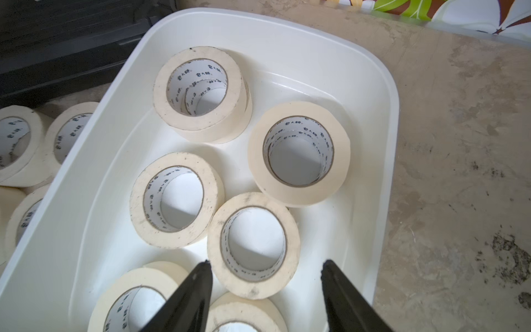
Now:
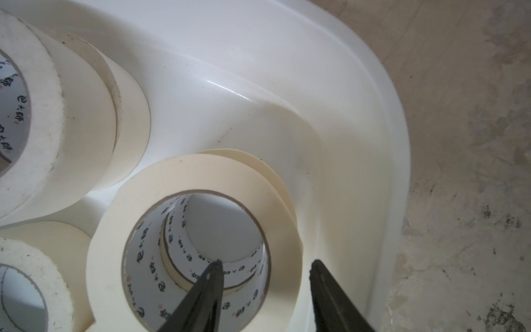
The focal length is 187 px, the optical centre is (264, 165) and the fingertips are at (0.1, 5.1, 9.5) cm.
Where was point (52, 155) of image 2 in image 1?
[235, 100]
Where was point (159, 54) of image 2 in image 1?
[260, 74]
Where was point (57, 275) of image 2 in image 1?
[210, 173]
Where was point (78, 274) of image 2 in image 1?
[219, 175]
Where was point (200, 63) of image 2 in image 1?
[280, 77]
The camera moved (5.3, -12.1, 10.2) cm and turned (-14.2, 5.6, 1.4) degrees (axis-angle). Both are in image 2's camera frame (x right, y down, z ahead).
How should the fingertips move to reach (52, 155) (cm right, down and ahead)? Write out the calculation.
Match in image 1: (235, 100)
Lens distortion: small
Corrected for the turn = (235, 100) rotated by (14.2, -5.6, -1.4) degrees = (208, 41)
Shift in x = 208 − 52 = 156 px
Pixels from centre = 208 − 264 = -56 px
Depth = (focal length × move right − pixels from centre × move ahead) / shift = (187 × 5.3 − (-56) × 10.2) / 156 = (991.1 − (-571.2)) / 156 = 1562.3 / 156 = 10.0 cm
Right of the camera = (x − centre x) × depth / focal length = (52 − 264) × 10.0 / 187 = -11.3 cm
Down from the camera = (y − centre y) × depth / focal length = (155 − 165) × 10.0 / 187 = -0.5 cm
Offset = (right, down, depth) − fingertips = (-11.3, -0.5, 10.0) − (0.1, 5.1, 9.5) = (-11.4, -5.6, 0.5) cm
If I closed now, would that point be between the fingertips? no
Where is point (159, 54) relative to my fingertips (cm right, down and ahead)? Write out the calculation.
Match in image 1: (260, 74)
Lens distortion: small
Corrected for the turn = (260, 74) rotated by (14.2, -5.6, -1.4) degrees = (236, 6)
Shift in x = 236 − 159 = 77 px
Pixels from centre = 236 − 264 = -28 px
Depth = (focal length × move right − pixels from centre × move ahead) / shift = (187 × 5.3 − (-28) × 10.2) / 77 = (991.1 − (-285.6)) / 77 = 1276.7 / 77 = 16.6 cm
Right of the camera ≈ -9.3 cm
Down from the camera ≈ -9.3 cm
Offset = (right, down, depth) − fingertips = (-9.3, -9.3, 16.6) − (0.1, 5.1, 9.5) = (-9.4, -14.4, 7.1) cm
If I closed now, would that point be between the fingertips? no
